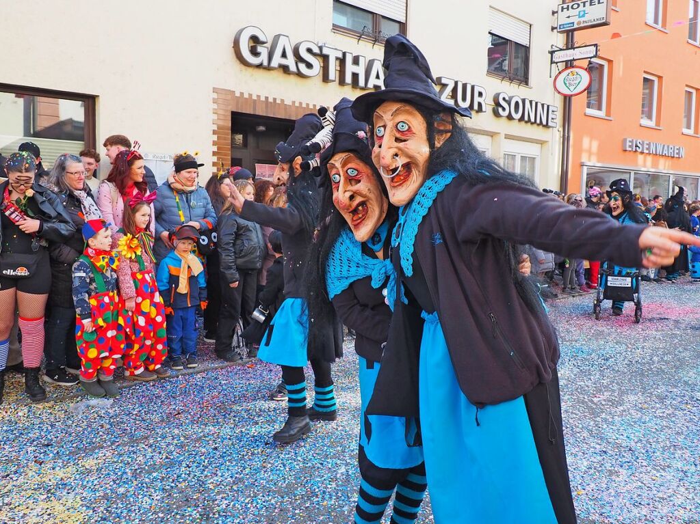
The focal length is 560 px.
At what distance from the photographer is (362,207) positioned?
217 centimetres

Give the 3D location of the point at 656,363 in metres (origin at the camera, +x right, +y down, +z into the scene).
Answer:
(3.17, 1.05, 5.83)

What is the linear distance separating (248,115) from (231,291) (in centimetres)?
346

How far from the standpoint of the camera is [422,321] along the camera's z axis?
1.98m

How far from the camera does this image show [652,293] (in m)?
10.6

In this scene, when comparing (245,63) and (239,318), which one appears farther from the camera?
(245,63)

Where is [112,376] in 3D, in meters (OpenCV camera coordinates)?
(-1.94, 0.93, 4.60)

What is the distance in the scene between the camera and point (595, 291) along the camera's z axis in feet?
34.3

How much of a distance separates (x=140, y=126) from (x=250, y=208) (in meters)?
4.41

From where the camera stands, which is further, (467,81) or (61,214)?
(467,81)

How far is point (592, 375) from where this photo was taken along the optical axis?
17.5ft

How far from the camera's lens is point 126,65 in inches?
259

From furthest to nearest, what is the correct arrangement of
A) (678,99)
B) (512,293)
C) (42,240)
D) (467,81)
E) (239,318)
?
(678,99)
(467,81)
(239,318)
(42,240)
(512,293)

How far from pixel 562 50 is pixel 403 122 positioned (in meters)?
12.4

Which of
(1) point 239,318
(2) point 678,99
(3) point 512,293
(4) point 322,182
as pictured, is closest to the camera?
(3) point 512,293

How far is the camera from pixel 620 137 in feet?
48.6

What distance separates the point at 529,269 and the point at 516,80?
38.0 ft

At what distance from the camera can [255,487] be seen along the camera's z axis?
10.2ft

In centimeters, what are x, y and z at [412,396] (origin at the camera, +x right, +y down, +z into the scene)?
(21, 46, 193)

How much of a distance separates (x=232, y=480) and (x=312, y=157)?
189cm

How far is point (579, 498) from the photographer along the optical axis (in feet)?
10.0

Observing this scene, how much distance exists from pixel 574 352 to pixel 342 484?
3.94m
